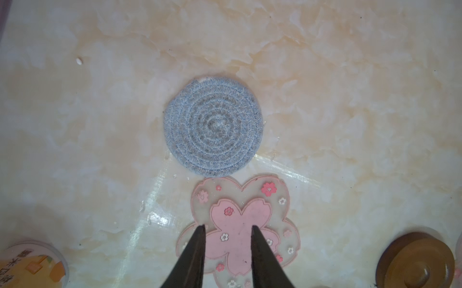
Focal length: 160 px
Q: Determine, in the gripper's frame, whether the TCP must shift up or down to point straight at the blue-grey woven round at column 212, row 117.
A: Up
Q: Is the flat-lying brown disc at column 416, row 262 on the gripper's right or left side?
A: Right
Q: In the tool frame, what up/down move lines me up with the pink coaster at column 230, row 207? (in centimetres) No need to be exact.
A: Down by 7 centimetres
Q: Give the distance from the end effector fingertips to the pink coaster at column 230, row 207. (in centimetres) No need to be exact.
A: Approximately 10 centimetres
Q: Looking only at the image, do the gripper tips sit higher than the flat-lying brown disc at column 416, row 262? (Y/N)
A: Y
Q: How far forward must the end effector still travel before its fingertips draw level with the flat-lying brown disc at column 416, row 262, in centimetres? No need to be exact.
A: Approximately 6 centimetres
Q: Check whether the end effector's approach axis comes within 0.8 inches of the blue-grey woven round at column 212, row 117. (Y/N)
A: N
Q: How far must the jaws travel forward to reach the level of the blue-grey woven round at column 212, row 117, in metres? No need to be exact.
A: Approximately 0.11 metres
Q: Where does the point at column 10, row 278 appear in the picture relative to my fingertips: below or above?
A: Below
